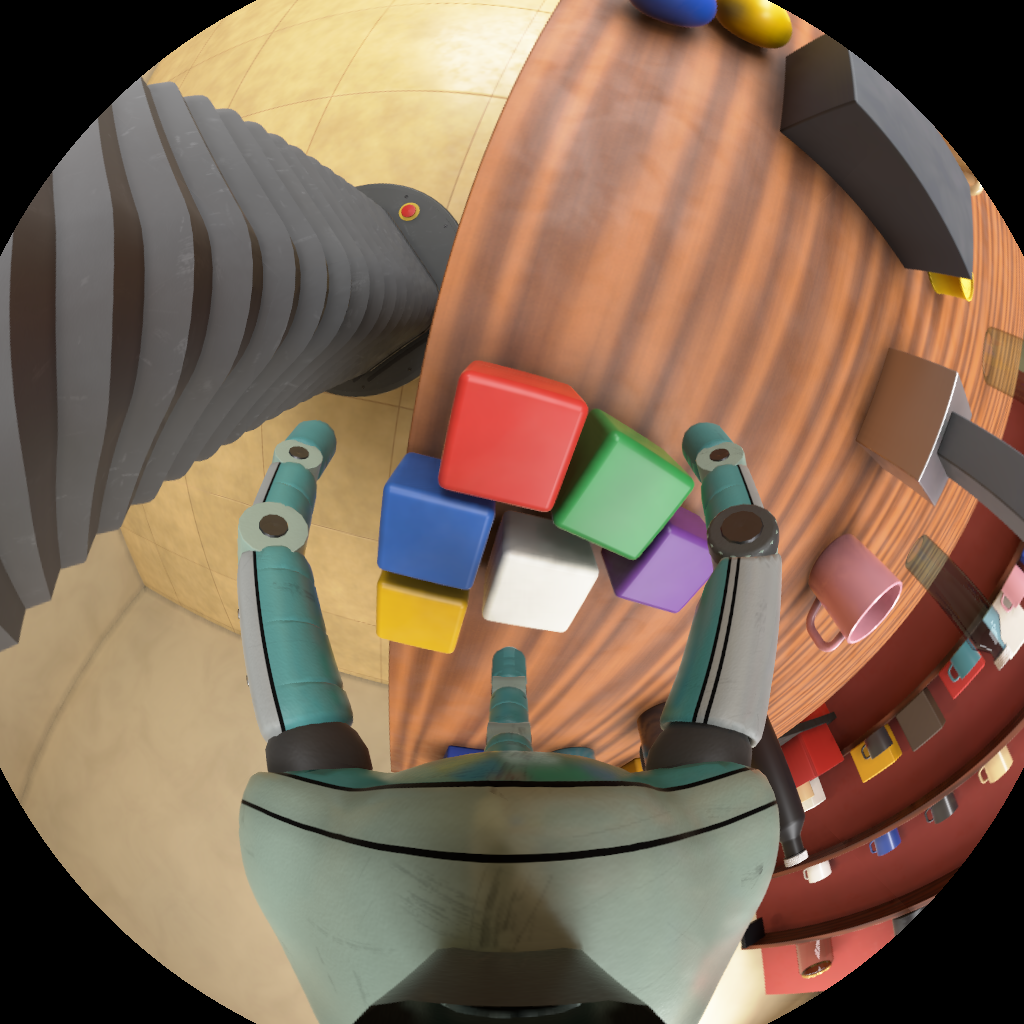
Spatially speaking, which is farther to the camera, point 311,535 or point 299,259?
point 311,535

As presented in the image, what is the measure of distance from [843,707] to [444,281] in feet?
7.014

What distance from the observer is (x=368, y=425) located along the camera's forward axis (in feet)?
3.438

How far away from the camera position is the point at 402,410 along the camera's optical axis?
3.367ft

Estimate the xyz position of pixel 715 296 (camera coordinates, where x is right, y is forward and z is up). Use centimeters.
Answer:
(12.2, 15.3, 12.9)

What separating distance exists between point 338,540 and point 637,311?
1.392 metres

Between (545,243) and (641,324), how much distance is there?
0.070 meters

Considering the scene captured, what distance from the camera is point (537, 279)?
15.5 centimetres

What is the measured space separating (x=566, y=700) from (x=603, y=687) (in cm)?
4.9

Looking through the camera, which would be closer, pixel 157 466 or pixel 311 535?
pixel 157 466

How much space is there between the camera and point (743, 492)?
0.075 metres

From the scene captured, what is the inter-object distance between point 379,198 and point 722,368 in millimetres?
815

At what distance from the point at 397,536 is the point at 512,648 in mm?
86

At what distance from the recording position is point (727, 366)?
0.576ft

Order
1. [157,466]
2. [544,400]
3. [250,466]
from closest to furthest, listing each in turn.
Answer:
[544,400], [157,466], [250,466]

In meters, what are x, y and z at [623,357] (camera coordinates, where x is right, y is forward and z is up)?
(0.064, 0.177, 0.089)

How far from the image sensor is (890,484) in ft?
0.706

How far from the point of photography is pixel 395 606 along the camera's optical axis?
0.684 ft

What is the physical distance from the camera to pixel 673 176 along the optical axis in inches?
4.50

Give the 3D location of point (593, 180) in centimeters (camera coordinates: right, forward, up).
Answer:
(4.4, 12.2, 18.0)

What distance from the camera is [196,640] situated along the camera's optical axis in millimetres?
1506

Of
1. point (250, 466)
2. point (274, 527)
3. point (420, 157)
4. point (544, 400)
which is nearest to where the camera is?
point (274, 527)

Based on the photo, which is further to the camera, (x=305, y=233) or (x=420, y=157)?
(x=420, y=157)
